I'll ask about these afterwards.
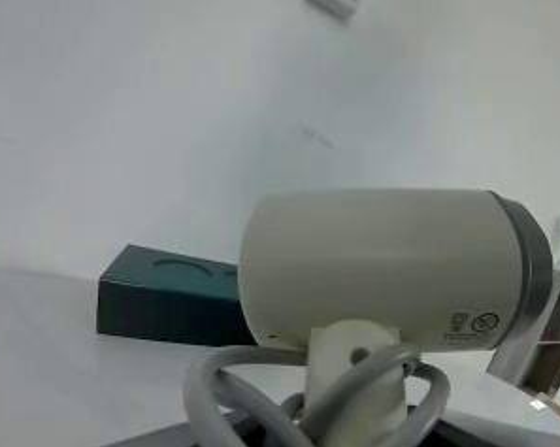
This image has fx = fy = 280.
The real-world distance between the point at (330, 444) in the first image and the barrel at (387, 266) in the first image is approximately 6.6 cm.
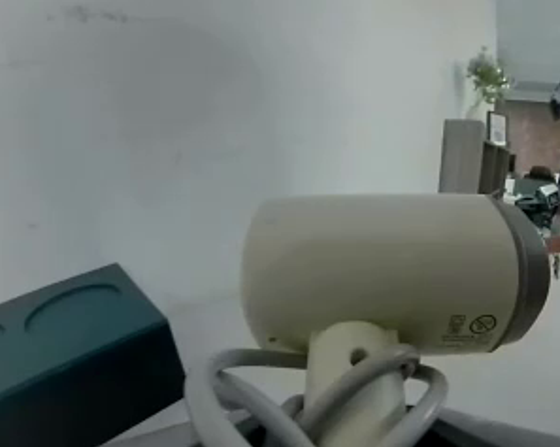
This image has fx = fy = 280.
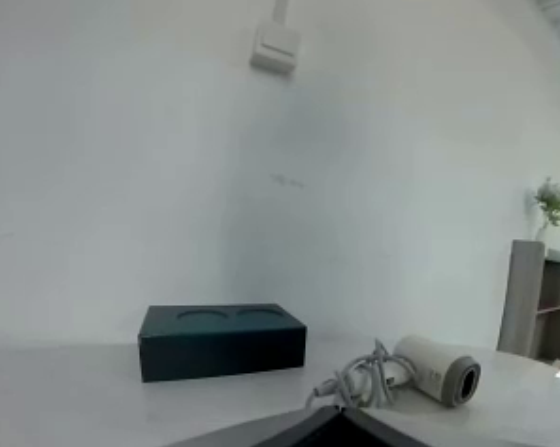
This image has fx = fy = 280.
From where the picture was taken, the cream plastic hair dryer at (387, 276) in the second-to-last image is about 8.7 cm away.
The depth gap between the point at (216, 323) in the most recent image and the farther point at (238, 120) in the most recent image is 12.1 cm.
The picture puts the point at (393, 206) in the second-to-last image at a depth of 9.7 cm.
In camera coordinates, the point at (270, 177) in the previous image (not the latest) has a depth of 40.6 cm.
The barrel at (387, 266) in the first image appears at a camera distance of 9.5 cm.
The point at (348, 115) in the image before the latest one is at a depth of 49.5 cm.
